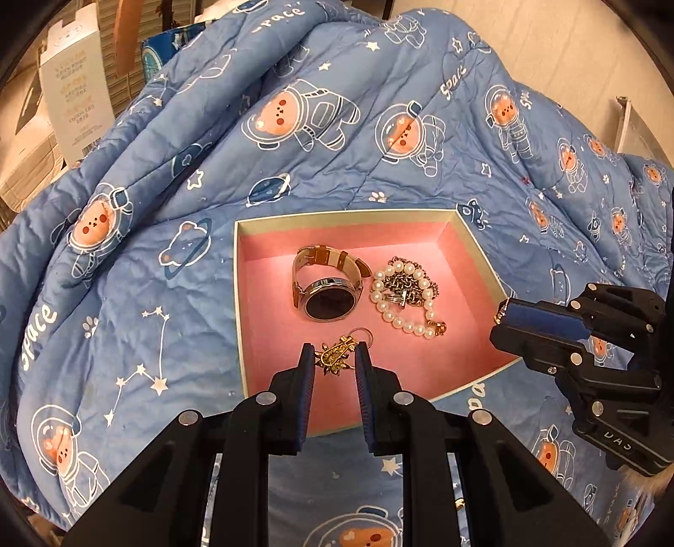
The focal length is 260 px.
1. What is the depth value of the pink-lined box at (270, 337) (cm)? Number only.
18.3
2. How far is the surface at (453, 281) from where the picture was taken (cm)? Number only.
23.6
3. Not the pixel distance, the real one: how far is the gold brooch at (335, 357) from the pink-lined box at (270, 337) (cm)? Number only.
5.0
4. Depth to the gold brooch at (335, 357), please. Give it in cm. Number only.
18.2
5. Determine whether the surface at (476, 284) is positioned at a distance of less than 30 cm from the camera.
Yep.
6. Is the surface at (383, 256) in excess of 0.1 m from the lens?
Yep.
